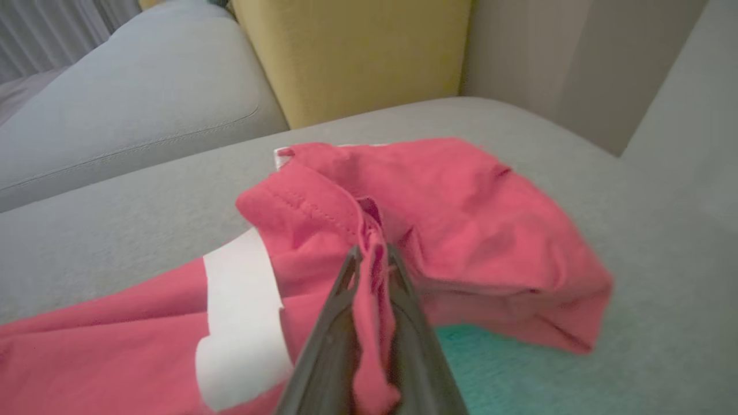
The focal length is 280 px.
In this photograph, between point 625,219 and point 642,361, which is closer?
point 642,361

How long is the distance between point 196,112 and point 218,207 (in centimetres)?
33.5

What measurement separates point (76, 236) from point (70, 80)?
2.123 feet

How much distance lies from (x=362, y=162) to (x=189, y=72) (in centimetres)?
57.9

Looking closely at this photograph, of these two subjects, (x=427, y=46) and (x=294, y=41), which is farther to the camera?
(x=427, y=46)

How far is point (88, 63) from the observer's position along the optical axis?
0.678 meters

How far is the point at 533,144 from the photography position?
0.270 m

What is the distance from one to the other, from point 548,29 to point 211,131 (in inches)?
19.70

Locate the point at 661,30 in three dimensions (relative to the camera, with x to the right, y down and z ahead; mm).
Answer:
(334, -229, 302)

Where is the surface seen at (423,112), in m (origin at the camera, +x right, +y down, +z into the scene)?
(0.066, -0.144, 0.347)

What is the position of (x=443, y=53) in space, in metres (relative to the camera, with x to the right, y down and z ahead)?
(0.119, -0.284, 0.452)

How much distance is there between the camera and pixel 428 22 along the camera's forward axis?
40.8 centimetres

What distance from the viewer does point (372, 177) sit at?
185 mm

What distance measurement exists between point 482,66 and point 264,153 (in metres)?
0.391

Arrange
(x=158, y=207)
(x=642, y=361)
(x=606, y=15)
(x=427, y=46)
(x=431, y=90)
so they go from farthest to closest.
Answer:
(x=431, y=90)
(x=427, y=46)
(x=606, y=15)
(x=158, y=207)
(x=642, y=361)

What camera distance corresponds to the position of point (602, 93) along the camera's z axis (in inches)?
14.27

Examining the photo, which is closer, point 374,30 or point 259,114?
point 374,30

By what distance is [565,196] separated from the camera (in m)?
0.212

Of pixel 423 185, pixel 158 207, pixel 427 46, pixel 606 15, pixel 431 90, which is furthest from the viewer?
pixel 431 90

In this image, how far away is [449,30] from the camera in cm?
43.0

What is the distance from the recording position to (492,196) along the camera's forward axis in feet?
0.607

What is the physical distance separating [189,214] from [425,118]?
26.2cm

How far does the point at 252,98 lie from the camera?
19.85 inches
